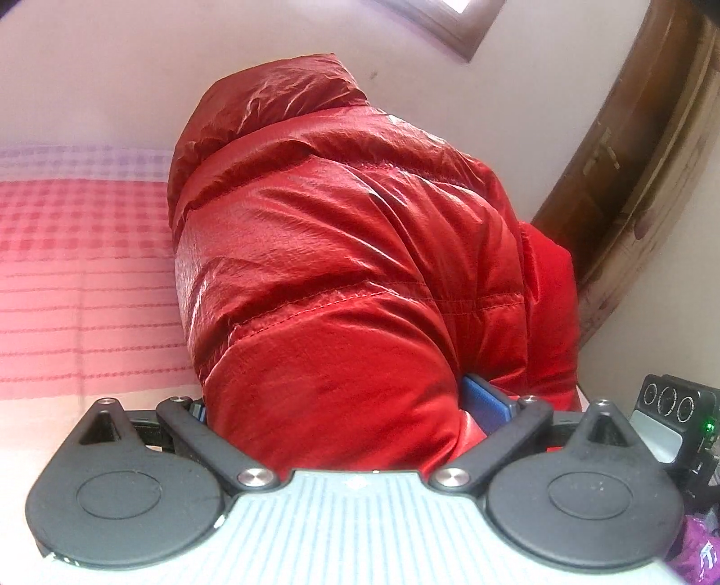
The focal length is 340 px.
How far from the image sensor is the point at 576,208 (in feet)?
2.689

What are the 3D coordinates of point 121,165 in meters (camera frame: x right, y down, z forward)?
(-0.325, -0.183, 0.341)

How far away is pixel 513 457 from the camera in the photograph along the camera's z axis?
6.7cm

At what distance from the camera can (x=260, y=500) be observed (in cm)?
5.2

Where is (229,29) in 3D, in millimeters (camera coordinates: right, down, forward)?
(-168, -350, 298)

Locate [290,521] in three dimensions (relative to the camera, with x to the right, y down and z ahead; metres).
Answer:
(-0.012, 0.039, 0.048)

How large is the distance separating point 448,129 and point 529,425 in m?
0.608

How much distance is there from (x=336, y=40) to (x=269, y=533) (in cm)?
52.9

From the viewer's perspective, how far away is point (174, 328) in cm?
23.3

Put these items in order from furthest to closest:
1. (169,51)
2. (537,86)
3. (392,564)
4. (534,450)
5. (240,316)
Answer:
1. (537,86)
2. (169,51)
3. (240,316)
4. (534,450)
5. (392,564)

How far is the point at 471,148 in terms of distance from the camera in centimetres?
58.9

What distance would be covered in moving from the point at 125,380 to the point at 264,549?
200mm

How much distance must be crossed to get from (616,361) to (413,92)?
4.477 ft

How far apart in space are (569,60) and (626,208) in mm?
676

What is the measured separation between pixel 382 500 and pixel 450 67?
24.55 inches

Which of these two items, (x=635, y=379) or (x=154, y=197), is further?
(x=635, y=379)

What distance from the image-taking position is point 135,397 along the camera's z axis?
0.175 meters

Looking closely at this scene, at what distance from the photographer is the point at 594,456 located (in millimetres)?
56

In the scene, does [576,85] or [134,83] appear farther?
[576,85]

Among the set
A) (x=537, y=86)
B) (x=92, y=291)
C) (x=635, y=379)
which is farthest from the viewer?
(x=635, y=379)

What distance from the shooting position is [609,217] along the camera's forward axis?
93.6 centimetres

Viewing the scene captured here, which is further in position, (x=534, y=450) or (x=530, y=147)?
(x=530, y=147)

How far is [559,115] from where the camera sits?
1.868 ft
